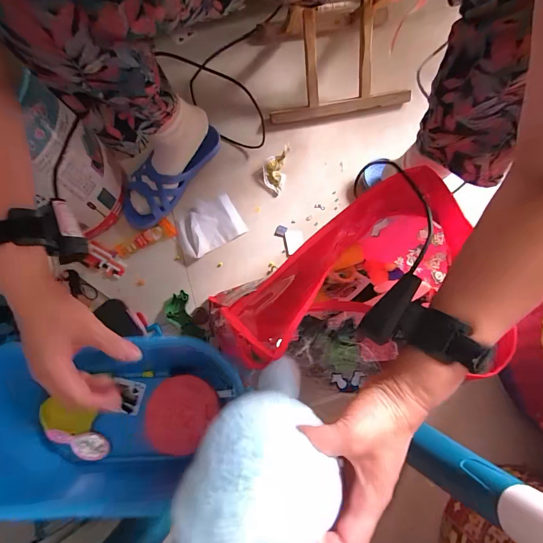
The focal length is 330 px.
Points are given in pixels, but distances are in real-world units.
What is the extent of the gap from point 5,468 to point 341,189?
2.395 ft

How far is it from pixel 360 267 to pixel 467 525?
0.408 metres

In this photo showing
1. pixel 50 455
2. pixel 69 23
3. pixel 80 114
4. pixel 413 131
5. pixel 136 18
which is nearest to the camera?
pixel 69 23

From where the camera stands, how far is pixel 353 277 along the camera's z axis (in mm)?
554

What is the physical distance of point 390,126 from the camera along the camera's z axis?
73.3 cm

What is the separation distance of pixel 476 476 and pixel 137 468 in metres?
0.501

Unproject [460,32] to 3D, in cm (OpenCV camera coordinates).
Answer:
(18.8, -23.8, 33.2)

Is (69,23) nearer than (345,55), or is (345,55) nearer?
(69,23)

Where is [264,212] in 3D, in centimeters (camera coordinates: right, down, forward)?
(-1.5, -12.3, 69.2)

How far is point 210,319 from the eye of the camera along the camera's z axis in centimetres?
63.3

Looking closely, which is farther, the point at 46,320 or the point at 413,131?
the point at 413,131

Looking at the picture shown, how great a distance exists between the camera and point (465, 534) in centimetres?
47.7

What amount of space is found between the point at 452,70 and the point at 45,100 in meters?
0.518

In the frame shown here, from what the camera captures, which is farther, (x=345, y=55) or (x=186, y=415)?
(x=345, y=55)

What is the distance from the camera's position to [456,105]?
378mm

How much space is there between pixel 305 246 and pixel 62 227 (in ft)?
0.886

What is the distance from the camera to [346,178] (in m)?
0.704

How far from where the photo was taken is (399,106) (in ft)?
2.427

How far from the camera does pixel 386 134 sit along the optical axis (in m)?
0.730

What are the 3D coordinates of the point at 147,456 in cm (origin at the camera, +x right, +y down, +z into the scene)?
(-21.4, 31.8, 57.0)

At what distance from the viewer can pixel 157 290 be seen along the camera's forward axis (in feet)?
2.152

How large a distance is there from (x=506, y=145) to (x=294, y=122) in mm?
437

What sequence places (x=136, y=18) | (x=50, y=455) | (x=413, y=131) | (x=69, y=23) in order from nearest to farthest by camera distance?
(x=69, y=23) → (x=136, y=18) → (x=50, y=455) → (x=413, y=131)
